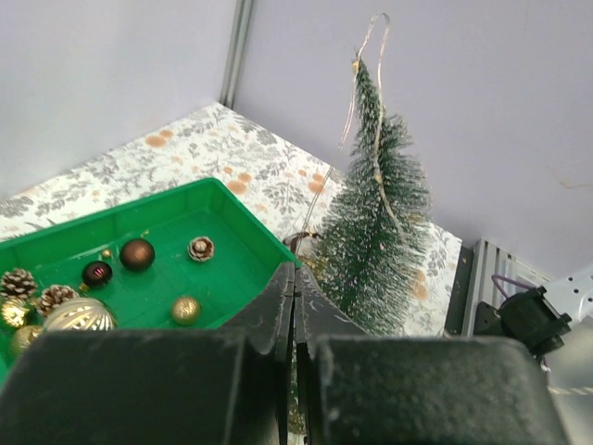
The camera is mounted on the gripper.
[request] Which is nearer to the camera, would you say: the brown ball @ <137, 253> or the tray @ <232, 200>?
[reply] The brown ball is the nearer one.
[request] Which one is more distant from the lens: the small gold ball @ <185, 309> or the large gold ball @ <79, 315>?
[reply] The small gold ball is farther.
[request] What distance separates the spot at pixel <47, 312> from the camera? I need it in mm.
[reply] 420 mm, roughly.
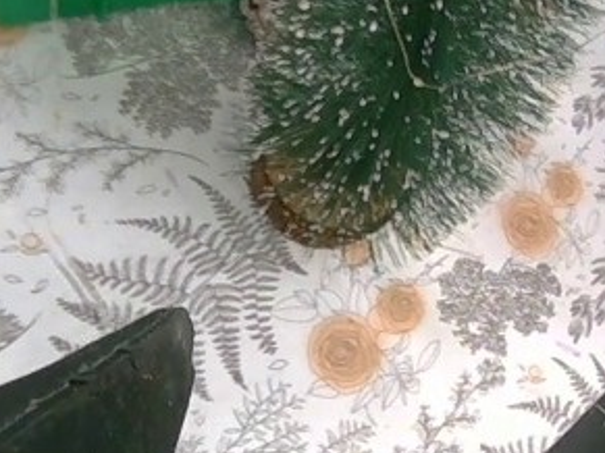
[request] Which is nearer to the camera, would you say: the spot at pixel <61, 154> or the spot at pixel <310, 111>?
[reply] The spot at pixel <310, 111> is the nearer one.
[request] Which one is more distant from the lens: the spot at pixel <489, 69> or the spot at pixel <17, 422>?
[reply] The spot at pixel <489, 69> is farther.
[request] What distance separates the spot at pixel <358, 420> from the camera? I need it in mm.
[reply] 417 mm, roughly.
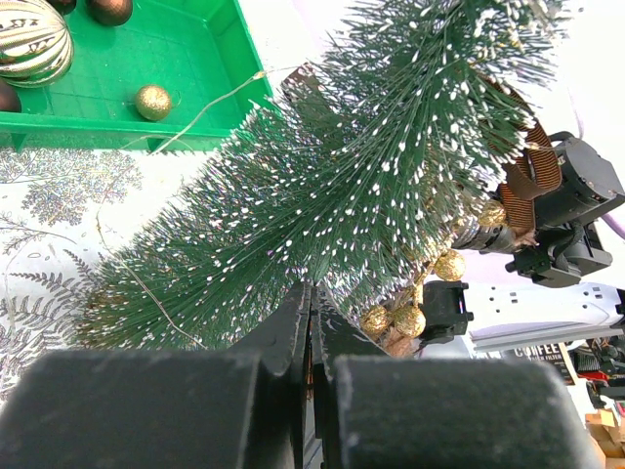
[request] Which is nearer to the camera, would you say: the striped ball @ <29, 39> or the bristles @ <322, 176>?
[reply] The bristles is the nearer one.
[request] Which one is more distant from the lens: the spot at pixel <92, 122> or the spot at pixel <488, 29>?
[reply] The spot at pixel <92, 122> is farther.
[request] What distance separates the spot at pixel <123, 207> from the camera? I need it in mm.
[reply] 383 mm, roughly.
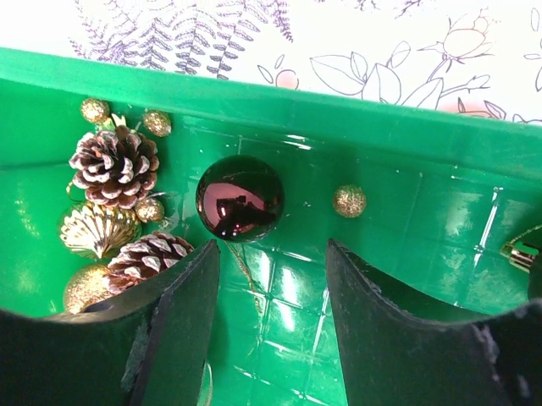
[request] Which is nearer to the camera, would you say: the green tray @ <406, 139> or the spot at pixel <510, 349>?
[reply] The spot at pixel <510, 349> is the nearer one.
[request] Which one is more distant from the lens: the spot at pixel <417, 167> or the spot at pixel <59, 298>?
[reply] The spot at pixel <59, 298> is farther.
[request] What distance separates the spot at pixel <362, 114> from the camera? I need it in mm.
[reply] 80 mm, roughly.
